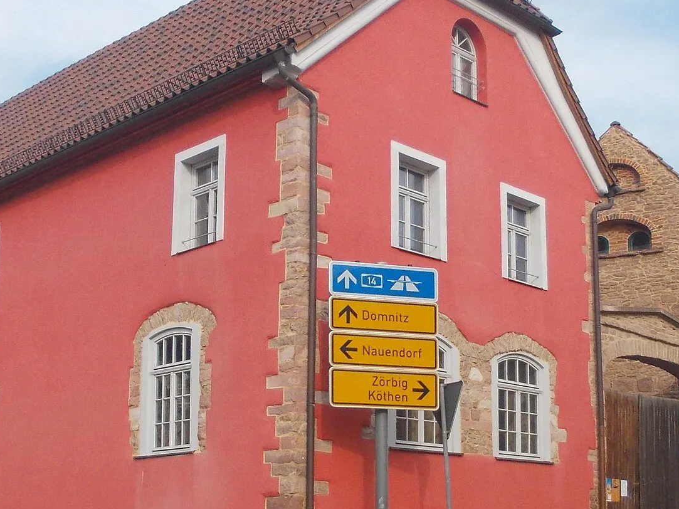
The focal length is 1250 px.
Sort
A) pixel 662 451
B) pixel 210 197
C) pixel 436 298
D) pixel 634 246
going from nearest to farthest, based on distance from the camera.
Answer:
pixel 436 298
pixel 210 197
pixel 662 451
pixel 634 246

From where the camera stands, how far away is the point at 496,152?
56.7 ft

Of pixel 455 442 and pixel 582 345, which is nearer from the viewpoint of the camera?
pixel 455 442

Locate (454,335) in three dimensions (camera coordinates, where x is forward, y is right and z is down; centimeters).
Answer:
(1548, 144, 101)

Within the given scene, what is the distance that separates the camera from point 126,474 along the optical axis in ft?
51.2

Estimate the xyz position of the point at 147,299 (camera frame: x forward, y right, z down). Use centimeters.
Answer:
(1599, -246, 58)

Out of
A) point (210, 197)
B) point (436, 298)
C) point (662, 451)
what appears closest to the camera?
point (436, 298)

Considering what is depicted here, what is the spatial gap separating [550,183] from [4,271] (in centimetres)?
837

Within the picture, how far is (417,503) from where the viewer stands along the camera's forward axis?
14.6 m

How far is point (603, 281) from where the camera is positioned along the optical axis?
24499 mm

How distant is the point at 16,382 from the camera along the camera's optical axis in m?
18.4

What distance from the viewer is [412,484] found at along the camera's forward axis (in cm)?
1457

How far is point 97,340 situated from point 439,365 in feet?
15.4

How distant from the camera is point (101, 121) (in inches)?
680

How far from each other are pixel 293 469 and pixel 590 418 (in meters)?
6.08

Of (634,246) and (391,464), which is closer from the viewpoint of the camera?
(391,464)

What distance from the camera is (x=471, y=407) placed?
1564 centimetres

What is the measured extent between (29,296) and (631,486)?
9534 mm

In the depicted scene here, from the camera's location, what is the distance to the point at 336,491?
13601mm

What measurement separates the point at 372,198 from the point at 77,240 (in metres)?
4.84

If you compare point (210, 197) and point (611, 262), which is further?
point (611, 262)

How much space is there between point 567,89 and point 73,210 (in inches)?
294

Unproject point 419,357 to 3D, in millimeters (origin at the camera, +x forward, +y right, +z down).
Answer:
(13137, 842, 1090)
